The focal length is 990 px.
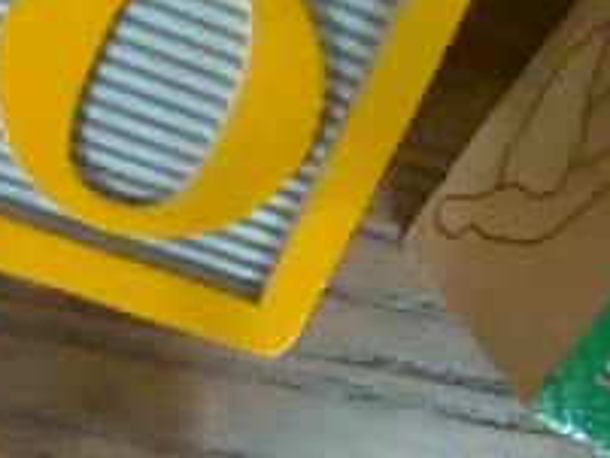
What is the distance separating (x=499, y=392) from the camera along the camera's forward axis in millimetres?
108

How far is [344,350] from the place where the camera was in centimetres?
10.3

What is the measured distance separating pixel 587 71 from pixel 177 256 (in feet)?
0.135

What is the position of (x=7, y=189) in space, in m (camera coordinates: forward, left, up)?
(0.059, 0.018, 0.002)

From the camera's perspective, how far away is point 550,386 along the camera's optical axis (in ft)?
0.234

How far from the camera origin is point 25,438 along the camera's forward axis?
99 millimetres

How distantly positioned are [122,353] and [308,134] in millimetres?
45

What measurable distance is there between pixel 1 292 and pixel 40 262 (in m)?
0.035

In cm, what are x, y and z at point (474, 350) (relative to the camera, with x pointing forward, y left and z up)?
(10.5, -1.7, -1.3)

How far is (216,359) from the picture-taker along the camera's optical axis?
0.100 meters

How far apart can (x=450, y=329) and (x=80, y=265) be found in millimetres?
52

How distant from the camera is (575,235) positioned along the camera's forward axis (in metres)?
0.076

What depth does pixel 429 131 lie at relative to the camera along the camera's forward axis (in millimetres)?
95

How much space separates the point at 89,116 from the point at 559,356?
36mm

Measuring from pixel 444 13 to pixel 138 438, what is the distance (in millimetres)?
60

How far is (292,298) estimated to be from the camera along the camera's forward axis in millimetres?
65

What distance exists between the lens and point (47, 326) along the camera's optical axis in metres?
0.095

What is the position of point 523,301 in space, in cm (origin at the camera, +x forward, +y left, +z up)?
(7.8, -1.6, -0.6)
